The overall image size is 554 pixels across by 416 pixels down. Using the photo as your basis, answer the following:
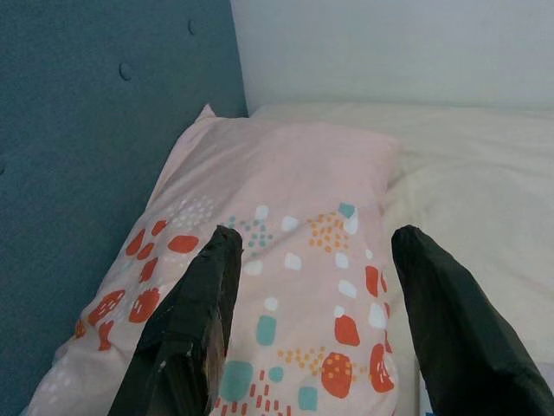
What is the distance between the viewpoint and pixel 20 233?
32.9 centimetres

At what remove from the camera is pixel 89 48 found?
0.398 meters

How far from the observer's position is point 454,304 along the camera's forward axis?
0.071m

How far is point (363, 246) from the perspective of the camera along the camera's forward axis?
1.342ft

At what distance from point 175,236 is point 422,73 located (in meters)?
0.718

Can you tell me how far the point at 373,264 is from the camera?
0.399 m

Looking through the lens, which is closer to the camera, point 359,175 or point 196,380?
point 196,380

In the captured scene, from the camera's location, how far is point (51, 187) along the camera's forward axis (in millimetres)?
359

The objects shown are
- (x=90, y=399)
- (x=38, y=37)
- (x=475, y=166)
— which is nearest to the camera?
(x=90, y=399)

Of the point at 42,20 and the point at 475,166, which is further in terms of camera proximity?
the point at 475,166

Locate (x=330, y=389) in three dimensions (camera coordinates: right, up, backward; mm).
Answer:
(41, -147, -284)

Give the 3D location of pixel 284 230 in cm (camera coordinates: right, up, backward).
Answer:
(0.6, -2.6, -38.9)

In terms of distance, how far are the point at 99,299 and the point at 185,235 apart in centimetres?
10.8

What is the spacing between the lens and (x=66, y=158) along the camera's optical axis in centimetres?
37.5

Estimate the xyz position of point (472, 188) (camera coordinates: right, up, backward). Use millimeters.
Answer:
(338, 33, -616)

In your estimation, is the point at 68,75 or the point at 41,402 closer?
the point at 41,402

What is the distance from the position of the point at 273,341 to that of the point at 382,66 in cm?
73.4

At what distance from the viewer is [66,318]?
384mm

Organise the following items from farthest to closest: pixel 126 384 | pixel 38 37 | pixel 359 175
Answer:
pixel 359 175 → pixel 38 37 → pixel 126 384

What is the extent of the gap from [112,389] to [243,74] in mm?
781

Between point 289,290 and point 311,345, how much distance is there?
0.055 meters

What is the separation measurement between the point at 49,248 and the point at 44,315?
68mm

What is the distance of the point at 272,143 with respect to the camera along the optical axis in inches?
20.48
